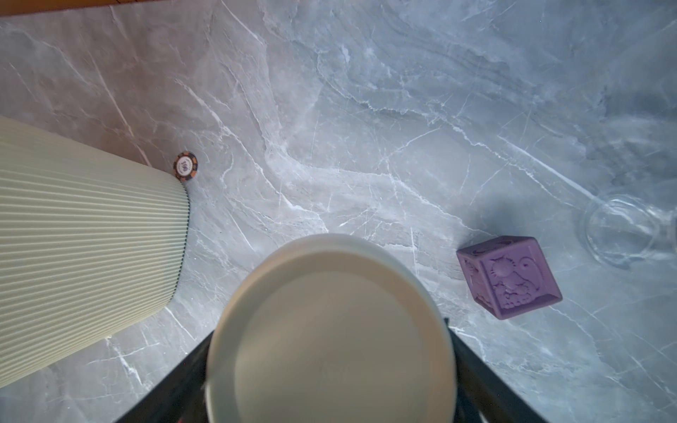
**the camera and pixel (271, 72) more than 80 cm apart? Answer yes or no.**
No

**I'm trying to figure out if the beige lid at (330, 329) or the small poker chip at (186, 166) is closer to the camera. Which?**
Going with the beige lid.

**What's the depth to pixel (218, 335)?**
It's roughly 7.6 cm from the lens.

